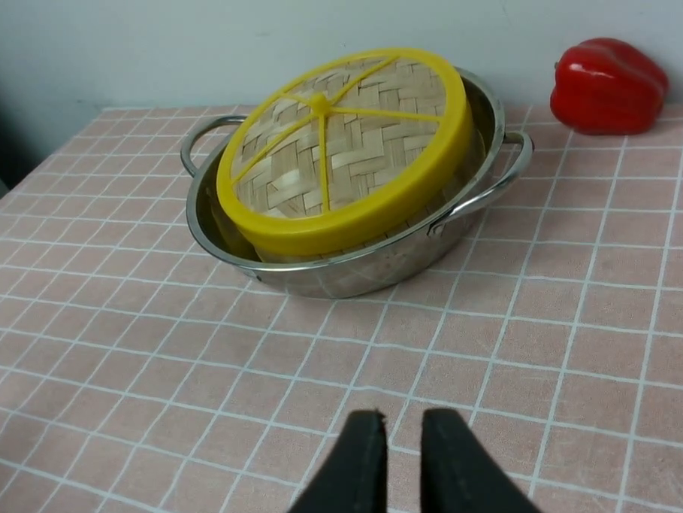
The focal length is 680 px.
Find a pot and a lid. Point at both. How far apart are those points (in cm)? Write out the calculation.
Pot: pixel (355, 273), depth ~ 50.2 cm
Lid: pixel (372, 113), depth ~ 53.2 cm
Offset across the image ~ 12.6 cm
Depth offset = 53.2 - 50.2 = 3.0 cm
Distance = sqrt(offset across the image**2 + depth offset**2) = sqrt(12.6**2 + 3.0**2) = 13.0 cm
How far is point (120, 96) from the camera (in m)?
0.941
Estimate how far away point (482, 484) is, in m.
0.089
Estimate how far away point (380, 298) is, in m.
0.547
